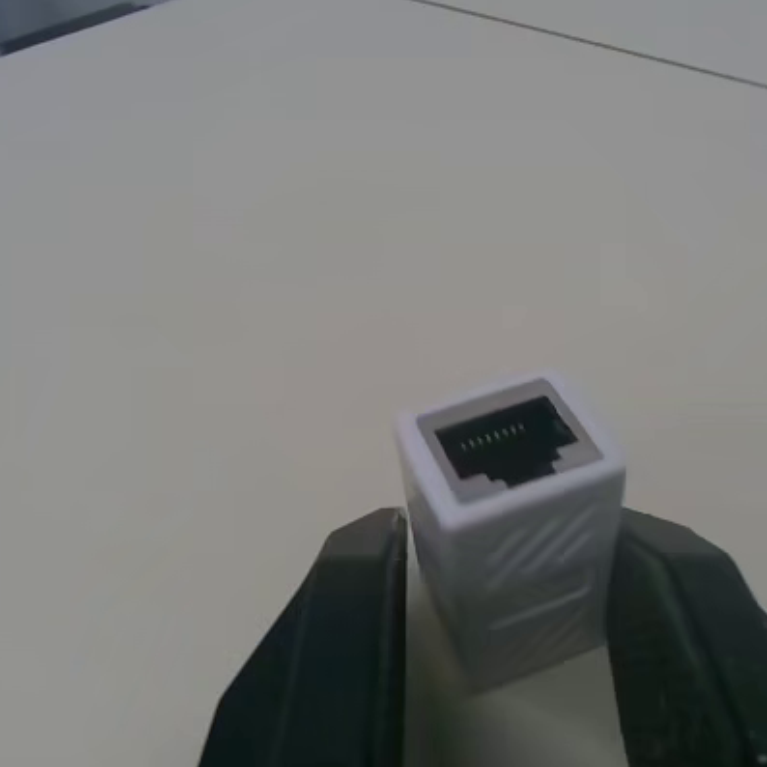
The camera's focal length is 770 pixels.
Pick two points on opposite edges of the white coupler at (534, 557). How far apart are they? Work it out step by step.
Real size: about 3.4 cm
Endpoints: (485, 394), (565, 658)
Apparent size = sqrt((565 - 485)^2 + (658 - 394)^2) = 276 px
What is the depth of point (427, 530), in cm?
8.6
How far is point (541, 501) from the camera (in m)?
0.079
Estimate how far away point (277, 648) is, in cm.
7.0
